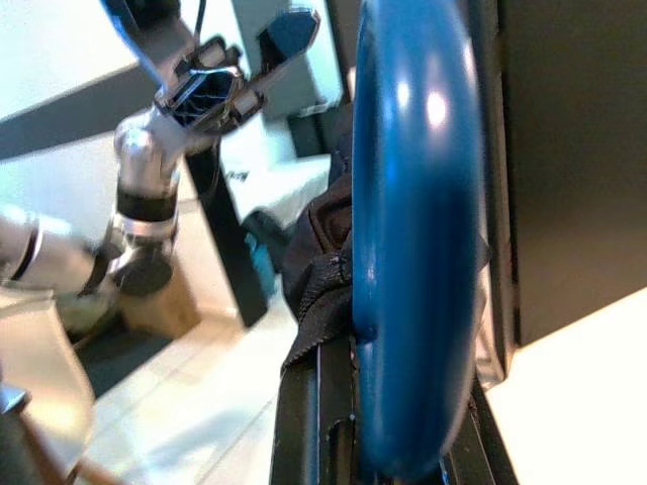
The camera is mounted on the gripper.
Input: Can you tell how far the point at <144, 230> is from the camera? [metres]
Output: Looks like 0.407 metres.
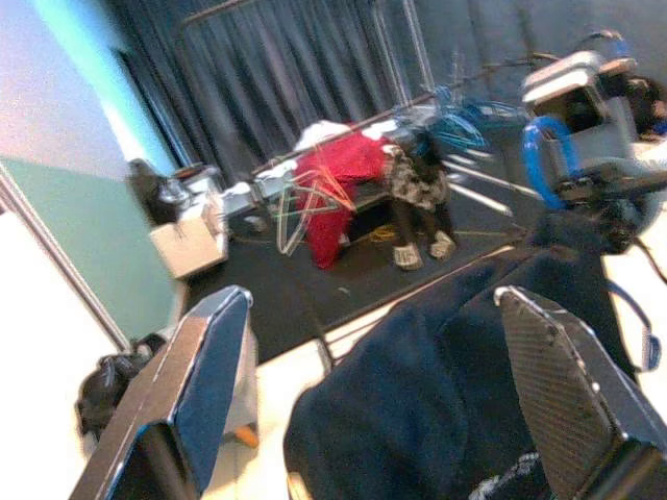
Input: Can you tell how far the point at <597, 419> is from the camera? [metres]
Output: Looks like 0.070 metres.
